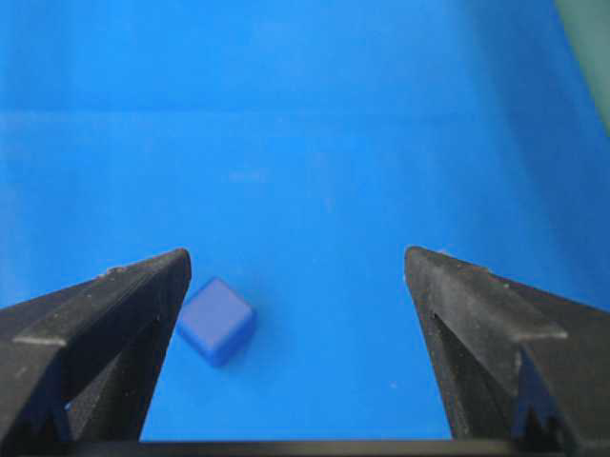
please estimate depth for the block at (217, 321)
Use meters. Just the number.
0.394
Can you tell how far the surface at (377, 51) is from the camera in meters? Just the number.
0.568
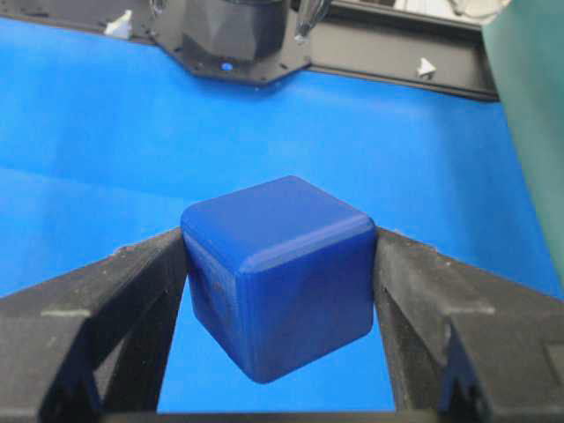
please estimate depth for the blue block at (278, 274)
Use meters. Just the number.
0.125
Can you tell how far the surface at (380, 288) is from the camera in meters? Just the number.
0.132
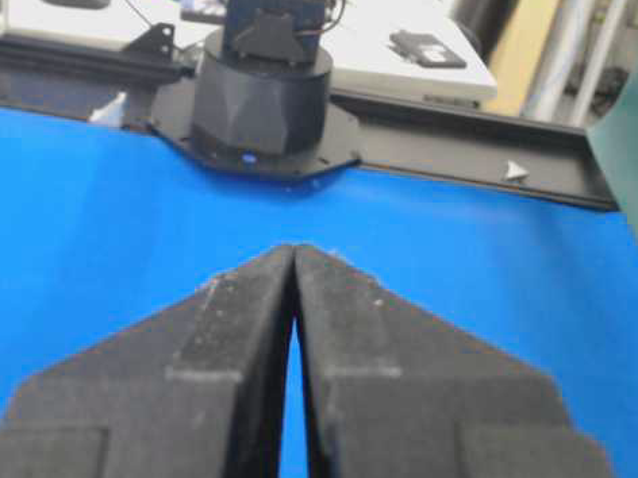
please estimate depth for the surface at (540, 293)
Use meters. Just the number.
0.706
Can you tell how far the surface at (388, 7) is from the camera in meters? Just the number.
1.336
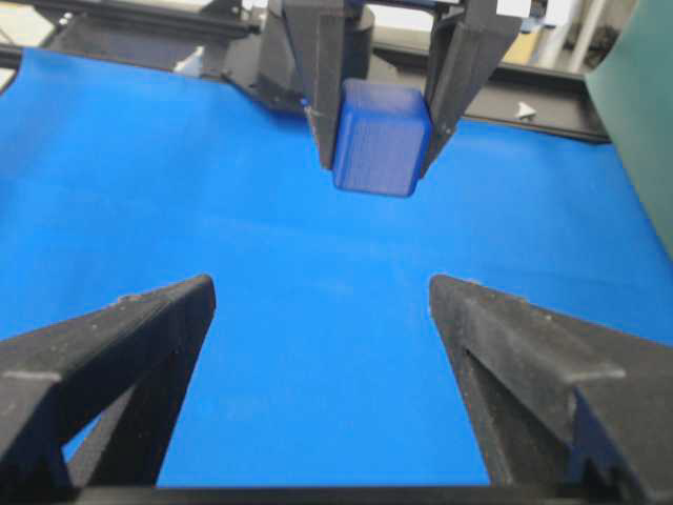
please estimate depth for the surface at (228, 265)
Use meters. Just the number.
0.544
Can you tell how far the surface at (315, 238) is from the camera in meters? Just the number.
0.588
